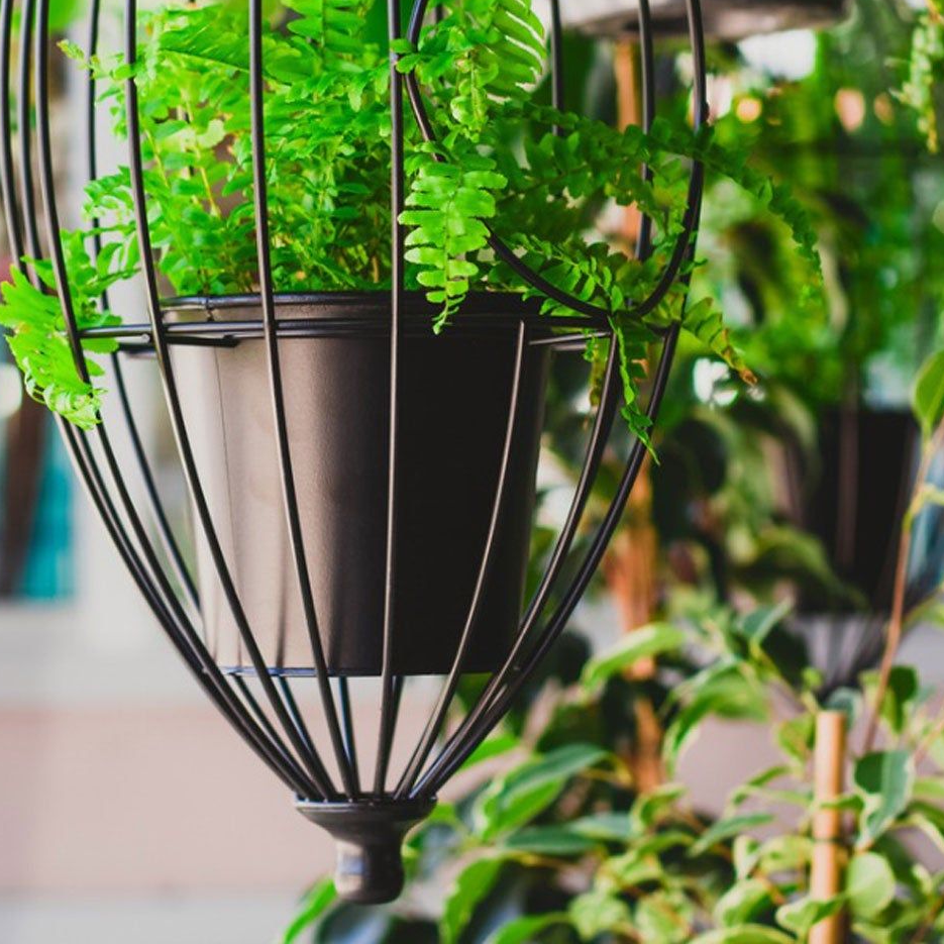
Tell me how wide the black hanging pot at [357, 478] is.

approximately 12.5 centimeters

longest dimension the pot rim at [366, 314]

approximately 14.1 centimeters

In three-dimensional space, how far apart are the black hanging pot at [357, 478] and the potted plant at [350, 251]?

approximately 8.5 centimeters

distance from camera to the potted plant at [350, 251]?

approximately 90.3 centimeters

